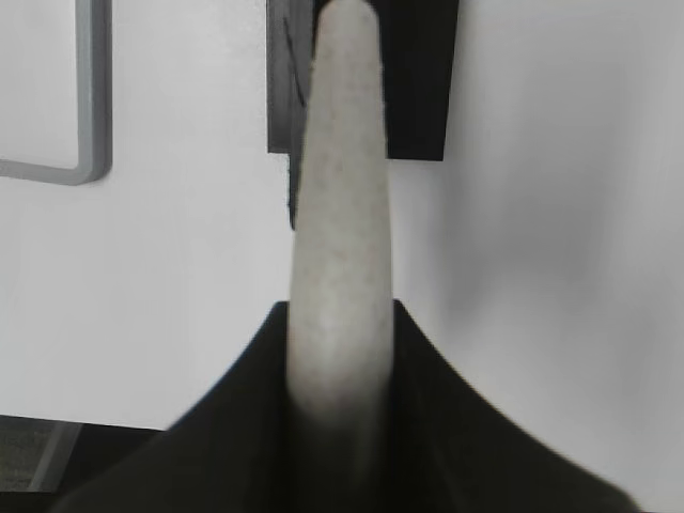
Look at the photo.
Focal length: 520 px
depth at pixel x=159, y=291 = 0.267 m
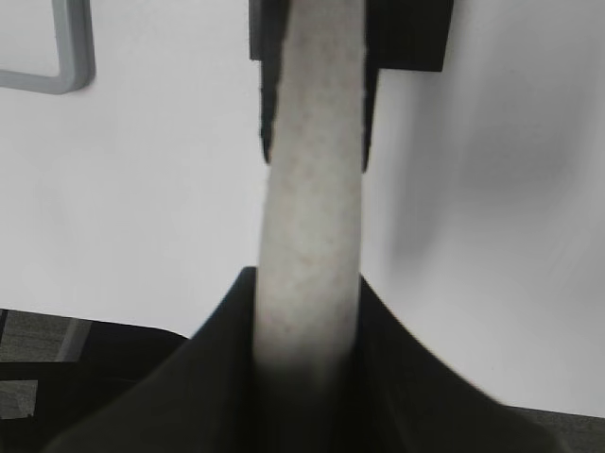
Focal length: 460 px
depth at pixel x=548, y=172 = 0.205 m
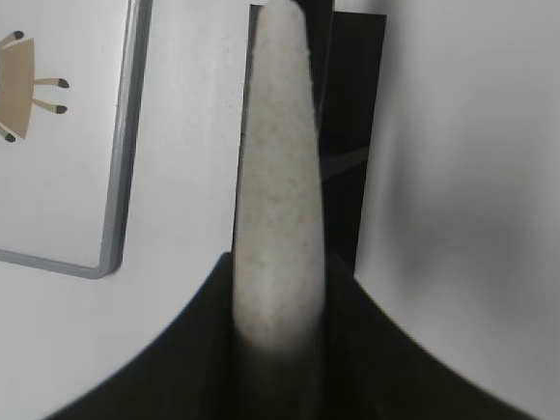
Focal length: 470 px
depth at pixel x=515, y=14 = 0.260 m
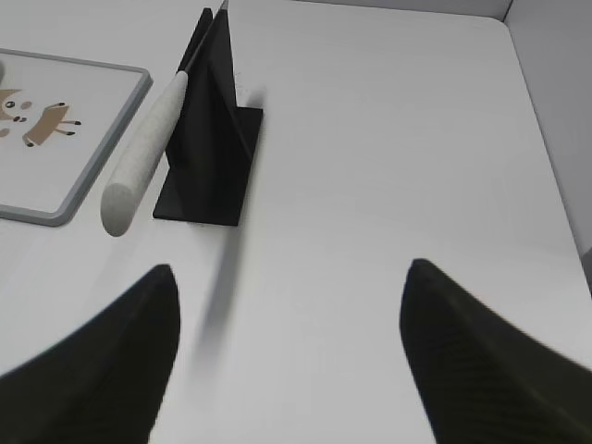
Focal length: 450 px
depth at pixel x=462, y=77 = 0.557 m
